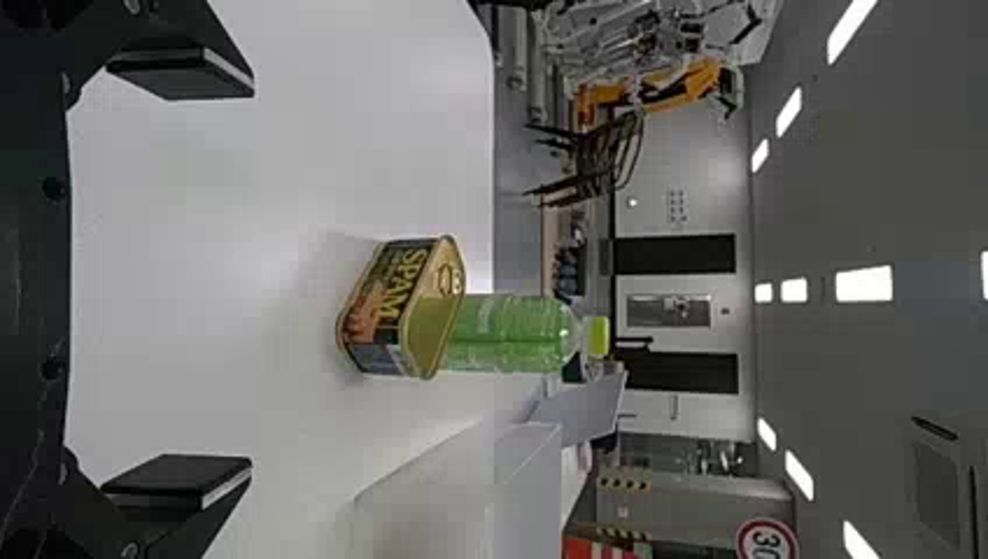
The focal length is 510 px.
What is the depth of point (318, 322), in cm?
29.3
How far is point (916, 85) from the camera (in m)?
3.49
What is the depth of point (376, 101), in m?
0.36
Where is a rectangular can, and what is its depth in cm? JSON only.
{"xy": [397, 320], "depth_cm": 30.0}
